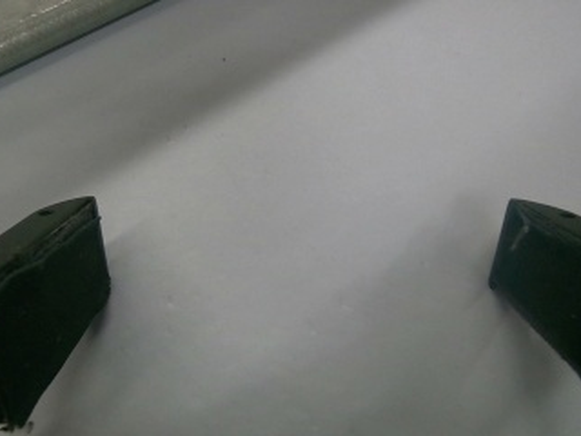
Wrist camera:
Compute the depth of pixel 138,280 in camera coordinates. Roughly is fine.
94 mm
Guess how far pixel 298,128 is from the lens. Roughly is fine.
115 mm
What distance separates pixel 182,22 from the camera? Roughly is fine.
128 mm
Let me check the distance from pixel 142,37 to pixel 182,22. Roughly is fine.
14 mm
